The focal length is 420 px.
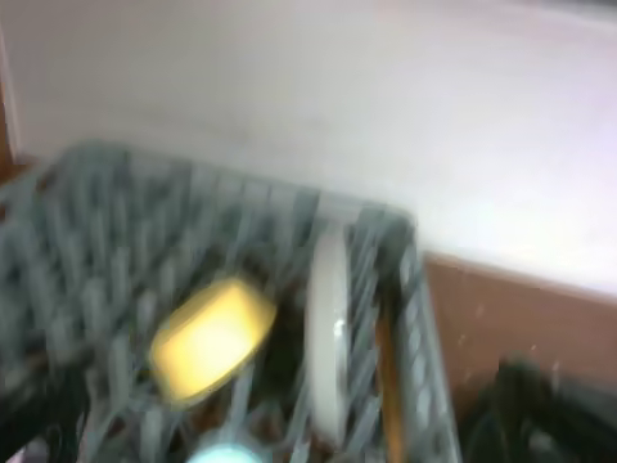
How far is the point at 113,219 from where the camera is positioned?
538mm

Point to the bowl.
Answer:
[214, 337]

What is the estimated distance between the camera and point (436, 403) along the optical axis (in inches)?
13.22

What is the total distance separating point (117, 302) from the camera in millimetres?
440

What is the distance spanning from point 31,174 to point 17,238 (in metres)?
0.09

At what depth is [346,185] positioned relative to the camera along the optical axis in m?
0.68

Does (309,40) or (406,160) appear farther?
(406,160)

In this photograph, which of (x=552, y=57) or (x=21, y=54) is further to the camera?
(x=21, y=54)

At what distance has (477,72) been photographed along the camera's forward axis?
0.56m

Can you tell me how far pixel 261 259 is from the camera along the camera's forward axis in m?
0.57

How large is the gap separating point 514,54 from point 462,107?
87 mm

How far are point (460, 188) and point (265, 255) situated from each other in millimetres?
320

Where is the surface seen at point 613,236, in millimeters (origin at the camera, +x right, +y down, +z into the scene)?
(471, 7, 655)

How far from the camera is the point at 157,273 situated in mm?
490

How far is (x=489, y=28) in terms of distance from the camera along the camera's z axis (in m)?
0.53

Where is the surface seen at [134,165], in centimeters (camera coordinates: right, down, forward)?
(-25.2, -9.6, 59.3)

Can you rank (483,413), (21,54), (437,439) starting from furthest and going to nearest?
(21,54) → (483,413) → (437,439)

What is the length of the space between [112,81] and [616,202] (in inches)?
30.92
